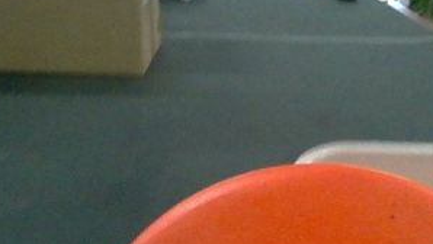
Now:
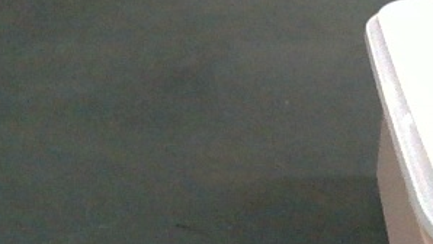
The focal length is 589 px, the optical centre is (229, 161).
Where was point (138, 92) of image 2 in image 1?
[72, 209]
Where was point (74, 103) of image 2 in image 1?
[5, 223]
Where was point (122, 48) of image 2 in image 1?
[60, 160]
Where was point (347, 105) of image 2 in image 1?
hidden
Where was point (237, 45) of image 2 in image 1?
[176, 156]
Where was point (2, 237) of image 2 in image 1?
out of view
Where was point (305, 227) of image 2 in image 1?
out of view
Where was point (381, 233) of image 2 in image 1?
out of view
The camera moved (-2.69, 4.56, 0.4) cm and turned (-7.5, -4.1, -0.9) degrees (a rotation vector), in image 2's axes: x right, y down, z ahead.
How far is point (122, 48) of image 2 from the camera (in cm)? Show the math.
In image 1: (60, 160)
Lens distortion: small
Corrected for the turn = (60, 160) rotated by (7.5, 4.1, 0.9) degrees = (104, 81)
Parallax in y = 81 - 48 = 33 px
Pixels from centre = 81 - 161 = -80 px
Depth = (focal length * move down - pixels from centre * move ahead) / parallax = (589 * 4.56 - (-80) * 0.4) / 33 = (2685.84 - (-32)) / 33 = 2717.84 / 33 = 82.4 cm
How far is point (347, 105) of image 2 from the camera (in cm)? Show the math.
In image 1: hidden, so can't triangulate
Depth ≈ 67.5 cm
